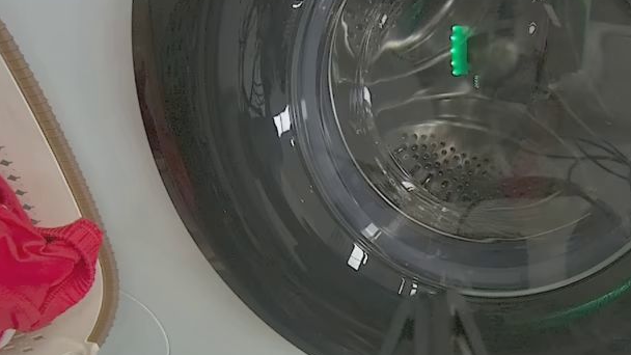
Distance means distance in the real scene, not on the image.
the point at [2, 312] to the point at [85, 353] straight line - 0.116 m
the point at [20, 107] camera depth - 0.407 m
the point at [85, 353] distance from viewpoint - 0.415 m
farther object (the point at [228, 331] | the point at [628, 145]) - the point at [228, 331]
